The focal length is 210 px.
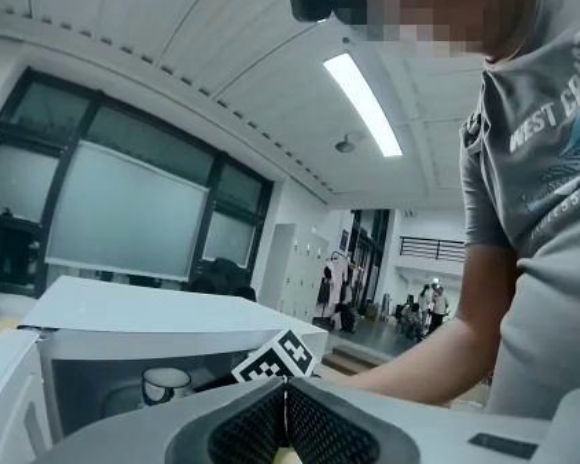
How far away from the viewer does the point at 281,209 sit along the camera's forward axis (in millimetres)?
3253

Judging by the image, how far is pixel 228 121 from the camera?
2.47 meters

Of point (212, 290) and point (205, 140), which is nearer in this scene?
point (212, 290)

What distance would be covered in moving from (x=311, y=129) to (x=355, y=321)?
360.1 cm

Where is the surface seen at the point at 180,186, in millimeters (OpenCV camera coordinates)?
(-1389, -633, 2525)

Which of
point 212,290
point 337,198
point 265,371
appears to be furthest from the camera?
point 337,198

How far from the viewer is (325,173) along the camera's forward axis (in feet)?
11.64

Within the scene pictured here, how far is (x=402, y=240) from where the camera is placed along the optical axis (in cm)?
511.1

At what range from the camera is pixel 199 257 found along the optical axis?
2621mm

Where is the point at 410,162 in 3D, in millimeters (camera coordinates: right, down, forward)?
(1603, -986, 2618)

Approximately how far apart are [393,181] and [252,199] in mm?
2277

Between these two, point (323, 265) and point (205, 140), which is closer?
point (205, 140)

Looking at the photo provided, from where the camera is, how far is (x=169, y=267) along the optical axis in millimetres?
2417

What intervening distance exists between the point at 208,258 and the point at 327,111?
2339mm

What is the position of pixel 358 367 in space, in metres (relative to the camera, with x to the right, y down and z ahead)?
(0.919, 1.739, 2.274)

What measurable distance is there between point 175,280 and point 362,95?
2.82 meters

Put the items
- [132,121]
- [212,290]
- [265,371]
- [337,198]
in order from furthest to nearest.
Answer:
[337,198], [132,121], [212,290], [265,371]

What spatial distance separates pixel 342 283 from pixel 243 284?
118.58 inches

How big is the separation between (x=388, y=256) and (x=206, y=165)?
4.29 metres

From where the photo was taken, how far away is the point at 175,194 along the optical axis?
247.0 centimetres

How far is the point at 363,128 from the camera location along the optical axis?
7.559 feet

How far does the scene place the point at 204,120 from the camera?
2.30 m

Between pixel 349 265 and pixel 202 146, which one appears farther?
pixel 349 265
